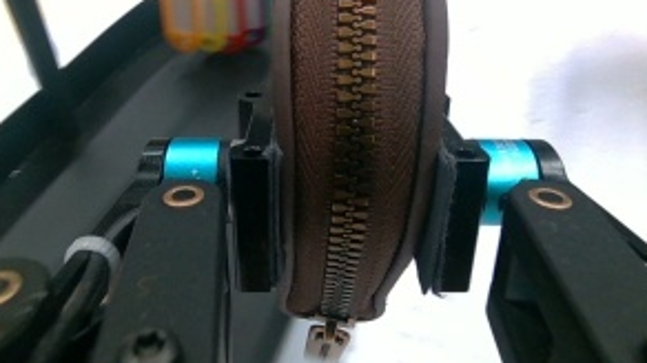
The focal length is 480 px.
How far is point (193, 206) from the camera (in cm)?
7.0
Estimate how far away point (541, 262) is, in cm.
6.1
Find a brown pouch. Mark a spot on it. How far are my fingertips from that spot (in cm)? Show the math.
Where the fingertips would meet: at (340, 144), depth ≈ 11.2 cm
Brown pouch: at (360, 5), depth ≈ 7.5 cm
Forward = object depth - fingertip depth = 7.5 - 11.2 = -3.7 cm
Right of the fingertips ≈ -0.1 cm
Down from the fingertips ≈ -2.4 cm
Total distance = √(forward² + right² + down²) = √((-3.7)² + (-0.1)² + (-2.4)²) = 4.4 cm
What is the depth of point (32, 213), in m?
0.214
